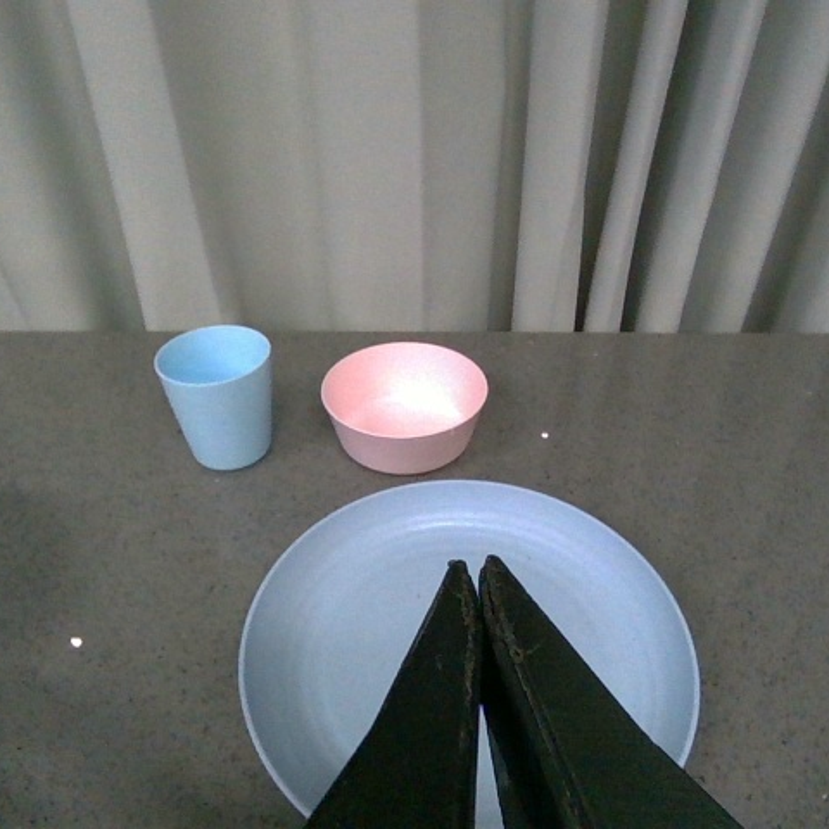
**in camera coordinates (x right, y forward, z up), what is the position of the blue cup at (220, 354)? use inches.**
(-5.6, 19.5, 1.9)

